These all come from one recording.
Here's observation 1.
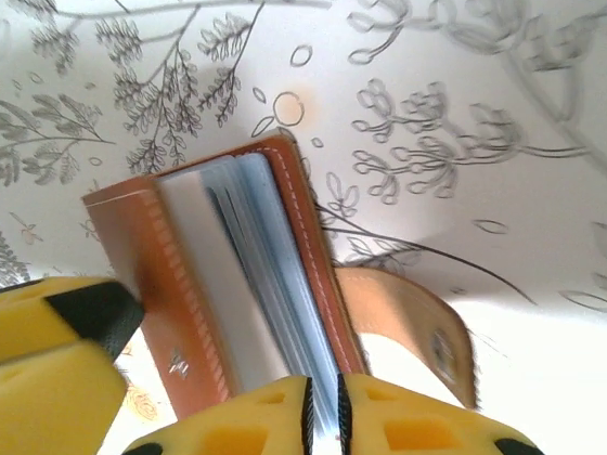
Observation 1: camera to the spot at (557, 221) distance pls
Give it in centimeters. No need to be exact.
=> About 9 centimeters from the camera.
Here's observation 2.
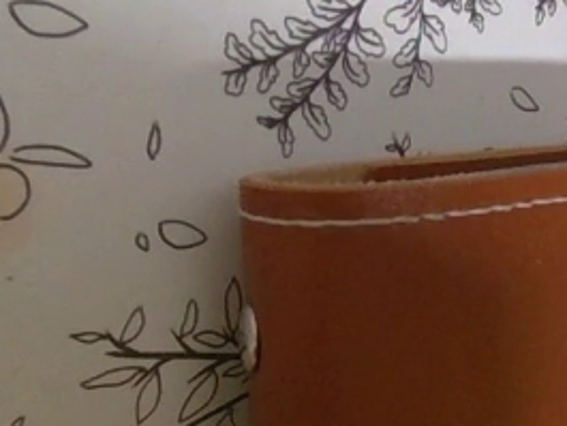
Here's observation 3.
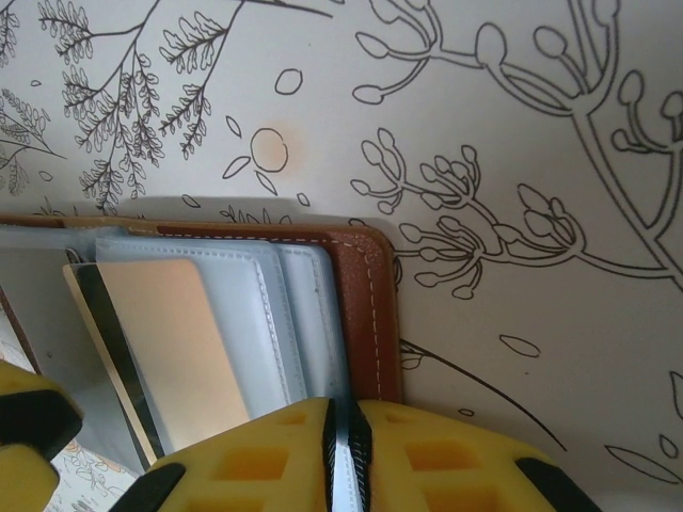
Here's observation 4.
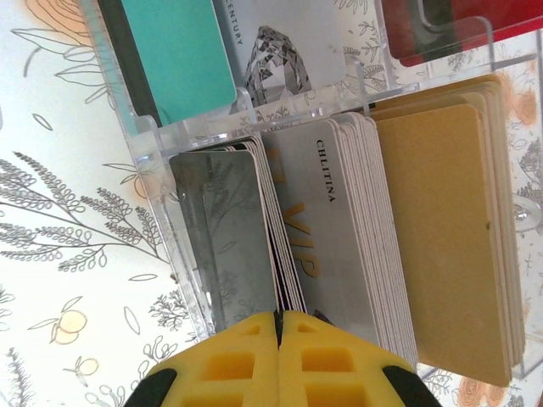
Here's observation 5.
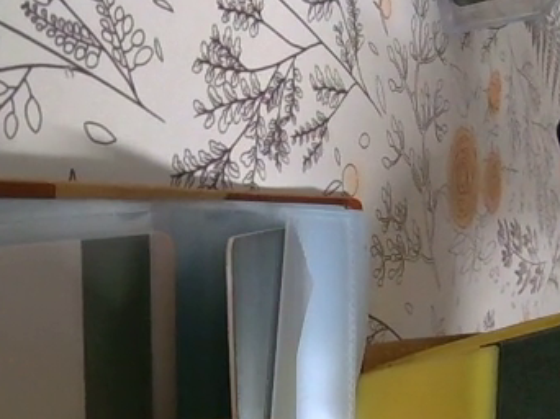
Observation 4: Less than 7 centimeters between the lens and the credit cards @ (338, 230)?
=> nope
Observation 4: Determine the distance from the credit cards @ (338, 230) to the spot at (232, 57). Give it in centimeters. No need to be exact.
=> Roughly 7 centimeters.
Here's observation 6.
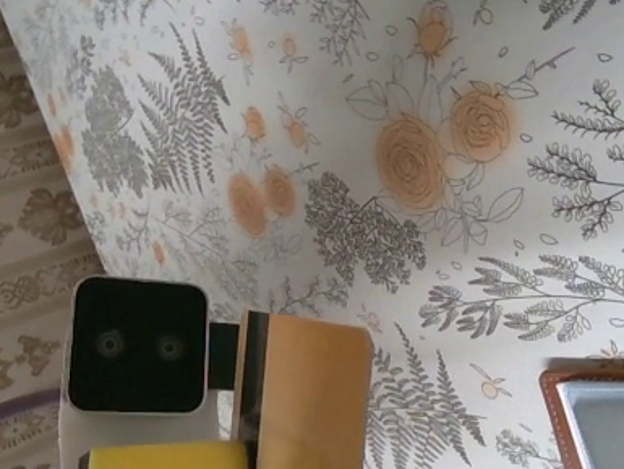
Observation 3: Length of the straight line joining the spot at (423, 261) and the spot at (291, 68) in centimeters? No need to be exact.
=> Approximately 4 centimeters.
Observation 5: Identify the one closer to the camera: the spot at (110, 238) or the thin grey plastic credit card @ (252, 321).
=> Pretty sure it's the spot at (110, 238).
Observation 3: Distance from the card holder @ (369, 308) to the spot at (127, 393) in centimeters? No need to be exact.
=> About 9 centimeters.
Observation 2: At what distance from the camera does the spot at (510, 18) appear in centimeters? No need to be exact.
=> Depth: 10 centimeters.
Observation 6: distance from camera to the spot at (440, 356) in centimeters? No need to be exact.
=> Close to 29 centimeters.
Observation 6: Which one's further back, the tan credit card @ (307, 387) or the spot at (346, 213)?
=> The farther one is the spot at (346, 213).
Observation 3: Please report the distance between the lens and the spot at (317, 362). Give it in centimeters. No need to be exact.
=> 9 centimeters or so.
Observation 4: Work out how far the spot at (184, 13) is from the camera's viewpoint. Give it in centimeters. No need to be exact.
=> Close to 10 centimeters.
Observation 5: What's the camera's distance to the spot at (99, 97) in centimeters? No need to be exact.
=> I'd say 10 centimeters.
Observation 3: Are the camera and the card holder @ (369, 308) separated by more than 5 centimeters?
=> yep
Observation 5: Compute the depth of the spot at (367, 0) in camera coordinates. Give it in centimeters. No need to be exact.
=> Roughly 18 centimeters from the viewpoint.
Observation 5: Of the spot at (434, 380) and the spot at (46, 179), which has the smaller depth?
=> That's the spot at (46, 179).
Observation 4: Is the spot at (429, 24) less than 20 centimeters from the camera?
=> yep
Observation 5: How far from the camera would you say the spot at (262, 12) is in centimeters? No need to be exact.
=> Its depth is about 14 centimeters.
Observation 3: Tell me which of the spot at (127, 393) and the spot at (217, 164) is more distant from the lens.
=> The more distant is the spot at (127, 393).
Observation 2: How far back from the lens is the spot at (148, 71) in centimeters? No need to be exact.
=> The spot at (148, 71) sits about 8 centimeters away.
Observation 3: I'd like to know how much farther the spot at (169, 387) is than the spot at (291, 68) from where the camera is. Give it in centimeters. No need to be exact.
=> by 4 centimeters
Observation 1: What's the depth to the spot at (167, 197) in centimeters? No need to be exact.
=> About 11 centimeters from the camera.
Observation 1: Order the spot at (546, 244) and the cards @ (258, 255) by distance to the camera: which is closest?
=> The closer one is the spot at (546, 244).
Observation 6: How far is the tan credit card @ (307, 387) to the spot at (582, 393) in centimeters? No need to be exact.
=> About 17 centimeters apart.
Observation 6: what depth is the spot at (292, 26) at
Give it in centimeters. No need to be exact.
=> 31 centimeters.
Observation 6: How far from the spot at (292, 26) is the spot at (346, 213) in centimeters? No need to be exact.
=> Around 9 centimeters, point to point.
